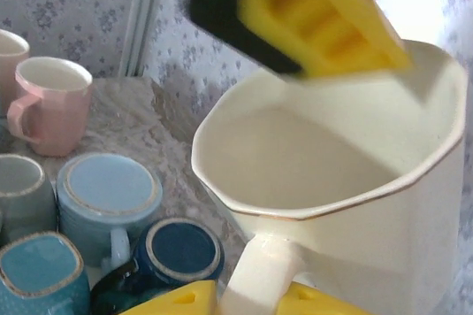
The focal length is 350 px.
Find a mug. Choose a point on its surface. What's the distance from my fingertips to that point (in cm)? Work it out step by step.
Where the fingertips would meet: at (242, 298), depth ≈ 9.3 cm
Mug: at (47, 116), depth ≈ 40.8 cm
Forward = object depth − fingertip depth = 40.8 − 9.3 = 31.5 cm
Right of the fingertips ≈ -22.8 cm
Down from the fingertips ≈ -9.6 cm
Straight-line distance = √(forward² + right² + down²) = √(31.5² + (-22.8)² + (-9.6)²) = 40.1 cm
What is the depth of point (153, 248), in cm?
30.6
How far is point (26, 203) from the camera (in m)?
0.283
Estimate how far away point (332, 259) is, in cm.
8.9
